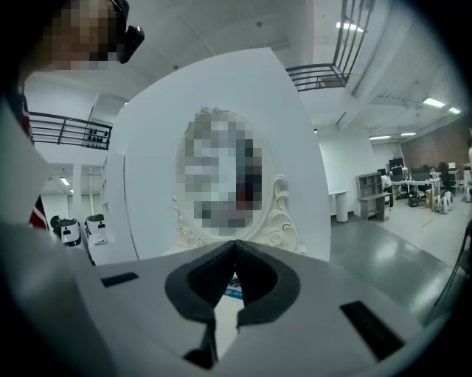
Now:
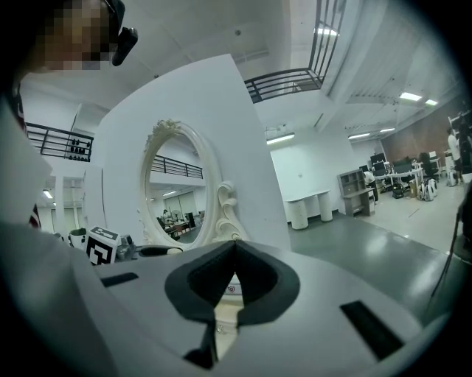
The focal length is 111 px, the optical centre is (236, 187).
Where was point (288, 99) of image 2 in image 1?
[312, 94]
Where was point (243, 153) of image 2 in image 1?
[296, 149]
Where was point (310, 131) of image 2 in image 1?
[331, 128]
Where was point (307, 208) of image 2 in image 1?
hidden
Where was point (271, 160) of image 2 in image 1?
[320, 156]
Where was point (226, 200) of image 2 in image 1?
[280, 192]
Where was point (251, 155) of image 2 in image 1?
[303, 152]
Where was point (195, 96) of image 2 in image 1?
[241, 86]
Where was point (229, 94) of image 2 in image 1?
[279, 89]
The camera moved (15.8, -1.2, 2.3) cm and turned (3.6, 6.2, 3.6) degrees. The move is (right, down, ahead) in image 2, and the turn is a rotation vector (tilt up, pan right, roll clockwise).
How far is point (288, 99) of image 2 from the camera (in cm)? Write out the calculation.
In image 1: (312, 94)
Lens distortion: too large to triangulate
Depth by eye ≈ 181.7 cm
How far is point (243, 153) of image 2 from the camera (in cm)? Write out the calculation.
In image 1: (296, 149)
Lens distortion: too large to triangulate
Depth by eye ≈ 40.8 cm
